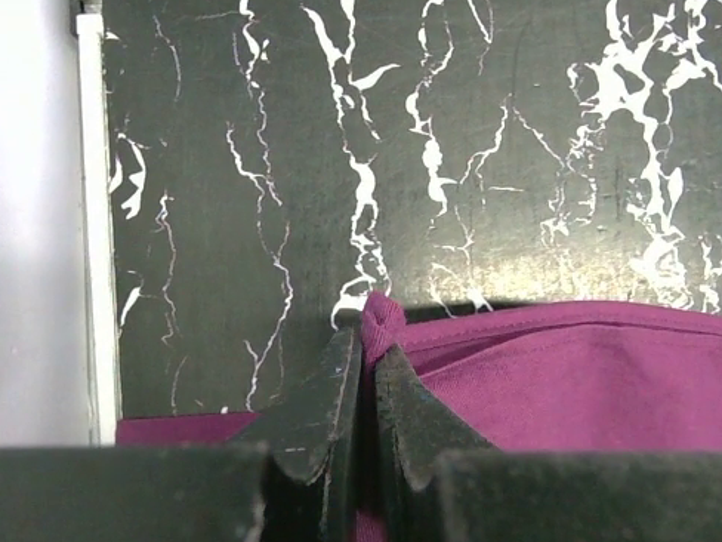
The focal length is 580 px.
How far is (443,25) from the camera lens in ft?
0.888

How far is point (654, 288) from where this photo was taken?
0.872 feet

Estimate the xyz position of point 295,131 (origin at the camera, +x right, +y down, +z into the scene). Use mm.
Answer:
(-30, -65, 270)

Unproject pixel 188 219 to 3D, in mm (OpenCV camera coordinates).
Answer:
(-79, -23, 269)

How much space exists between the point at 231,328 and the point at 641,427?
7.26 inches

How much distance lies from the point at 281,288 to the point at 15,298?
11.0 centimetres

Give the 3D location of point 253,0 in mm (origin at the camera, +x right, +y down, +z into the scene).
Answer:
(-50, -126, 272)

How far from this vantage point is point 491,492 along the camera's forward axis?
0.105ft

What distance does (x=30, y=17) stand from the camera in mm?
259

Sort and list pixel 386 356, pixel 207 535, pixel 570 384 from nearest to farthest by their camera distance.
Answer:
1. pixel 207 535
2. pixel 386 356
3. pixel 570 384

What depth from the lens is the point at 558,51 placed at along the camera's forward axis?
10.62 inches

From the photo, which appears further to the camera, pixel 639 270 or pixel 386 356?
pixel 639 270

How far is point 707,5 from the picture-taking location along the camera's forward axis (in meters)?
0.270

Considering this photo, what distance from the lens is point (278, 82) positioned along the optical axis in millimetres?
270

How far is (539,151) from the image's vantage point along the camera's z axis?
0.268 m

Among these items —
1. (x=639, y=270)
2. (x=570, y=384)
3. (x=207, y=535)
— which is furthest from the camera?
(x=639, y=270)

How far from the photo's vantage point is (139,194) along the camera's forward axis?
0.883 feet

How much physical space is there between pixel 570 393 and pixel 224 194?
0.576ft

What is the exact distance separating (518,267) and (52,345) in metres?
0.216

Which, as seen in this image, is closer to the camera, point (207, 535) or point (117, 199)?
point (207, 535)

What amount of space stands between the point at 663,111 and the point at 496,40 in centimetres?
8.6

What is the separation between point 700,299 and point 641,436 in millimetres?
73

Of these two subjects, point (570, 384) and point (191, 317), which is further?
point (191, 317)
